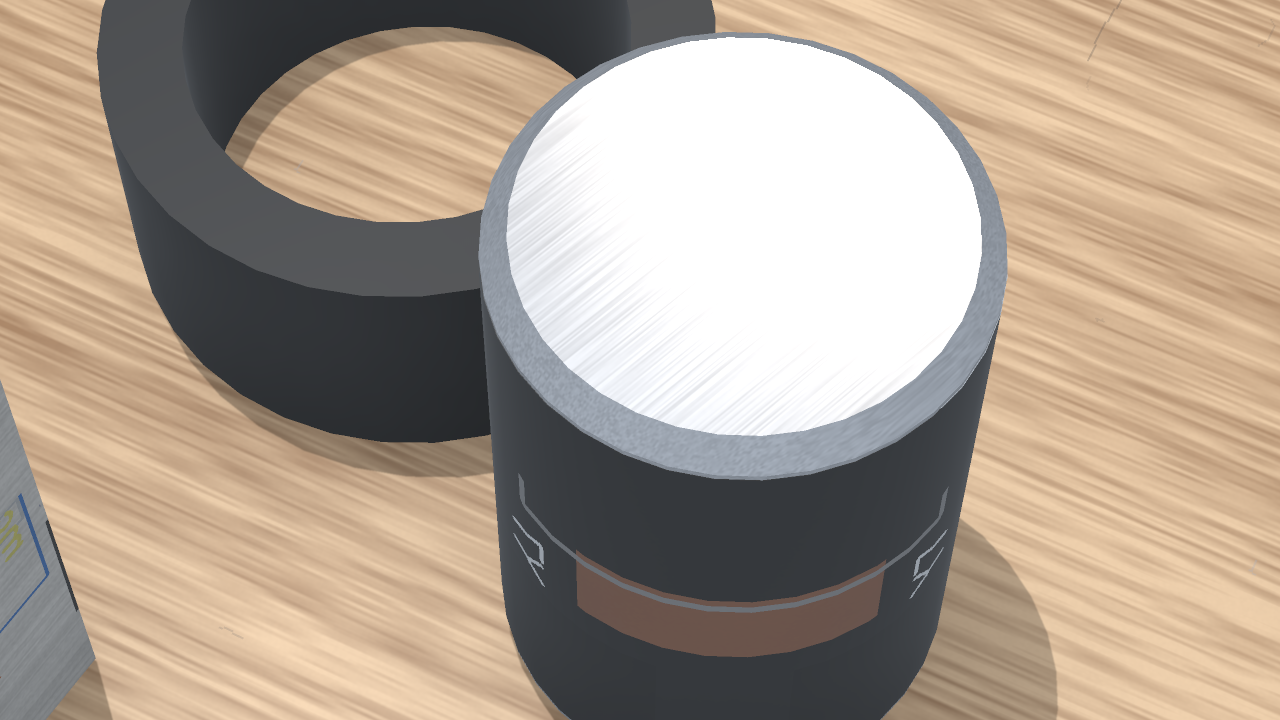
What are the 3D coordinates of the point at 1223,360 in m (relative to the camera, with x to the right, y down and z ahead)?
(0.103, 0.000, 0.543)

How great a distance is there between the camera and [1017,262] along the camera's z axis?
0.55 metres

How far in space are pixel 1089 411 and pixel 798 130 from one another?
125 mm

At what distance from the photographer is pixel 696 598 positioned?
0.44 metres

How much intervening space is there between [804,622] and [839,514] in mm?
32

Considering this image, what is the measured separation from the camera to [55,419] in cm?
53.6

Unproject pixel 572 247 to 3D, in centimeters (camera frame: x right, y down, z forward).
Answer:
(-0.9, -1.6, 42.4)

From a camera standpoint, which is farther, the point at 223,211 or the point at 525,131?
the point at 223,211

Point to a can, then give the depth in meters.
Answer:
(734, 379), 0.413 meters

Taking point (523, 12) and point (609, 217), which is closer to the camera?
point (609, 217)

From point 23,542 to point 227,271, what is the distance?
61 millimetres

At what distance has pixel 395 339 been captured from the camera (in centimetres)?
50.4

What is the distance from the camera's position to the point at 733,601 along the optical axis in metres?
0.44

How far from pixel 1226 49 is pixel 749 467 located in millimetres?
207

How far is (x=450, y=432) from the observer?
0.53 m

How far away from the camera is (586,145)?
43.3 centimetres

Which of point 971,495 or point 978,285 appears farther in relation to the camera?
point 971,495

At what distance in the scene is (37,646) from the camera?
488 mm
